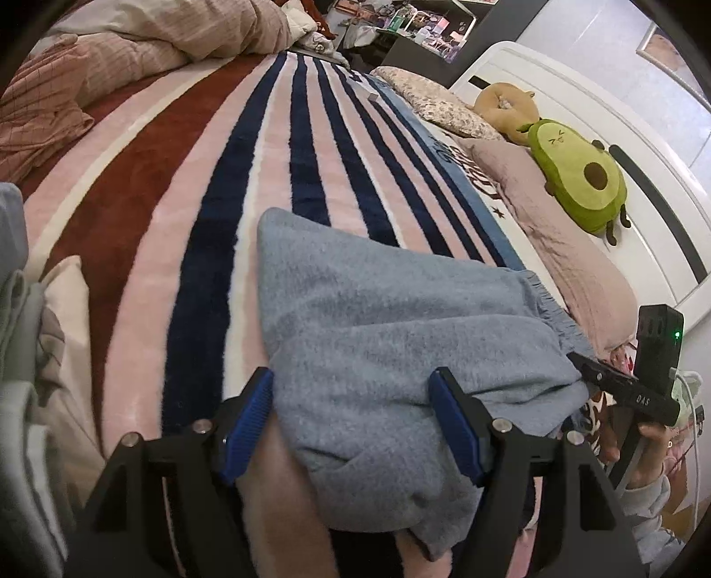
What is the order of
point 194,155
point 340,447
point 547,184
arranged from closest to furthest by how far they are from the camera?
point 340,447, point 194,155, point 547,184

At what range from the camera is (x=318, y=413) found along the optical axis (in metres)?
0.100

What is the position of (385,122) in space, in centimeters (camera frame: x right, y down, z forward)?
(6.6, -37.1, 48.3)

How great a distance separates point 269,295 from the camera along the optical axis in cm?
13.5

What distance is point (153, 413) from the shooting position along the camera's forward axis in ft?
0.293

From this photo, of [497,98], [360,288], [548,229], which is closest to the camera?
[360,288]

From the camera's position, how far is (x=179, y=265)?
134mm

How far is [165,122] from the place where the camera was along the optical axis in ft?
0.661

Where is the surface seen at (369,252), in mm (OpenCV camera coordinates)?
(10, -30, 170)

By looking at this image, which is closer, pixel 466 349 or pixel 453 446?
pixel 453 446

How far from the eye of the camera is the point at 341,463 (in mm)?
91

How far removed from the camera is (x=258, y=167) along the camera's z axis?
0.218 m

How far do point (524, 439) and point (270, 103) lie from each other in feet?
1.549

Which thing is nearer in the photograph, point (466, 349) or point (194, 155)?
point (466, 349)

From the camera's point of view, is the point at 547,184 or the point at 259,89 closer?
the point at 259,89

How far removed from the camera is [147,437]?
3.22 inches

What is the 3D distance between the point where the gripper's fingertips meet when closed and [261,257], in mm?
79

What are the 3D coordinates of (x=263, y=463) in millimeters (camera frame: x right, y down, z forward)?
(-40, 73, 101)

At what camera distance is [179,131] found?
0.664 feet

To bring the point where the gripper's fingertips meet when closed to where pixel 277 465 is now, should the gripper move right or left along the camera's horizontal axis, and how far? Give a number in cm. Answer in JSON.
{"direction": "left", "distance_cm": 3.4}

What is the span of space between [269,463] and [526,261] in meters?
0.451

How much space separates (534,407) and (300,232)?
0.595 feet

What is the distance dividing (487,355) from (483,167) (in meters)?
0.633

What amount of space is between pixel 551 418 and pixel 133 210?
310 mm

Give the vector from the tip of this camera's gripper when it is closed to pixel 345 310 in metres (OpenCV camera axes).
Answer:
(-0.004, -0.029, 0.006)

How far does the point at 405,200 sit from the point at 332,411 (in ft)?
0.854

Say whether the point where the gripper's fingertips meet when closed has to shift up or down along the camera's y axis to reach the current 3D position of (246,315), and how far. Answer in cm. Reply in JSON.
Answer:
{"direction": "up", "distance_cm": 2.6}
